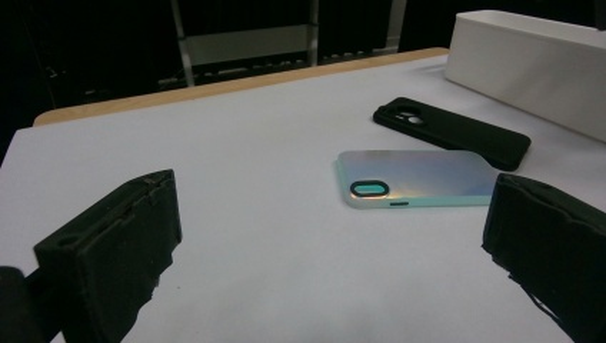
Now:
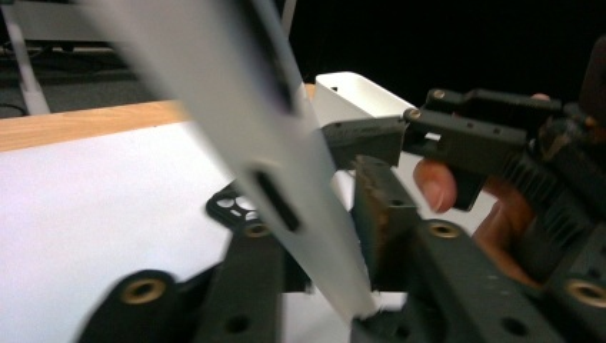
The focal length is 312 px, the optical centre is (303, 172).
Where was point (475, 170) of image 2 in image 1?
out of view
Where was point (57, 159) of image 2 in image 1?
[262, 95]
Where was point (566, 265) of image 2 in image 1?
out of view
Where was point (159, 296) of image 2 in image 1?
on the gripper
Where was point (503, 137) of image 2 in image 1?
out of view
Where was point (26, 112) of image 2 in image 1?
hidden
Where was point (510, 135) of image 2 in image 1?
out of view
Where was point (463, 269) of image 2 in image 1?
on the gripper
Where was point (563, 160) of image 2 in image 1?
out of view
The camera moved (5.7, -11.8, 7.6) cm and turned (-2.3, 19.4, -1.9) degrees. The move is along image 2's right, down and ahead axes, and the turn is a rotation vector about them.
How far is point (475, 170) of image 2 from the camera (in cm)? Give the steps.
Same point in image 1: out of view, so can't triangulate
Depth by eye ≈ 13.3 cm
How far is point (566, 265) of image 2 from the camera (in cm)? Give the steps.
Same point in image 1: out of view, so can't triangulate
Depth by eye ≈ 8.9 cm
